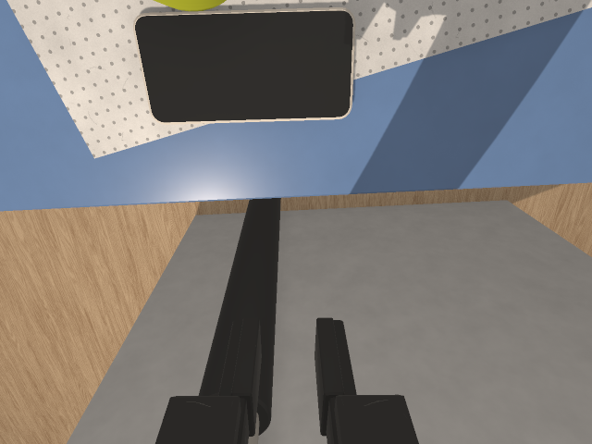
Q: is the phone @ (247, 65) behind the spot at (431, 333) depth-wise
A: no
Q: From the phone @ (247, 65), how far is the spot at (9, 43) in metres? Digits only.
A: 0.173
Q: Estimate the camera's range to the spot at (9, 43). Give it in metres. Digits only.
A: 0.253
Q: Between the spot at (101, 223) and the spot at (305, 83), which is nearer the lens?
A: spot at (305, 83)
Q: what is the distance from camera to the spot at (240, 246) minus the distance to the spot at (460, 148)
Give it in metres. Digits only.
A: 0.411
Q: What's the range from the camera to the spot at (39, 257) in metres? Digits only.
A: 1.144
